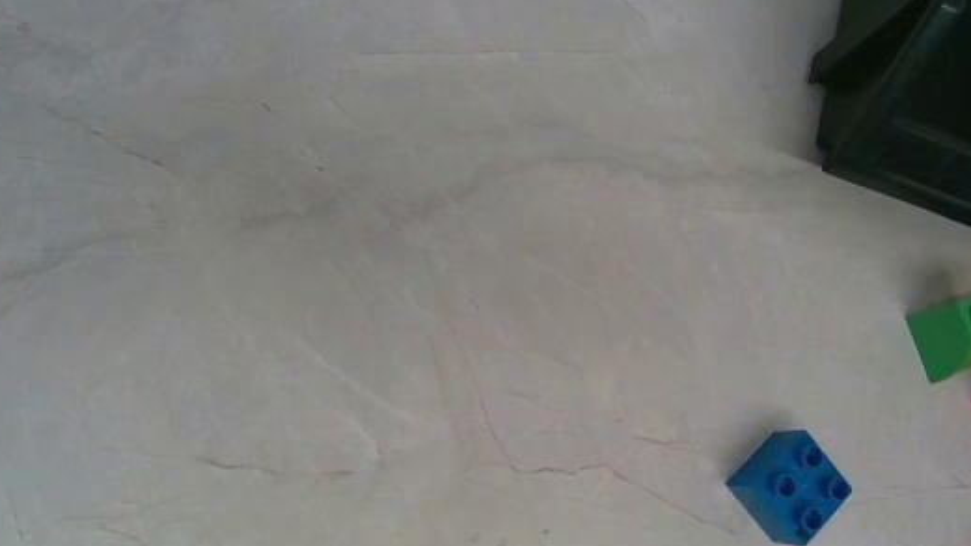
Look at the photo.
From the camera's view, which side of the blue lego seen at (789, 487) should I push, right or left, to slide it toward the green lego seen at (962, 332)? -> left
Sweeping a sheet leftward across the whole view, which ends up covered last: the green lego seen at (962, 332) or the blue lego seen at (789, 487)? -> the blue lego
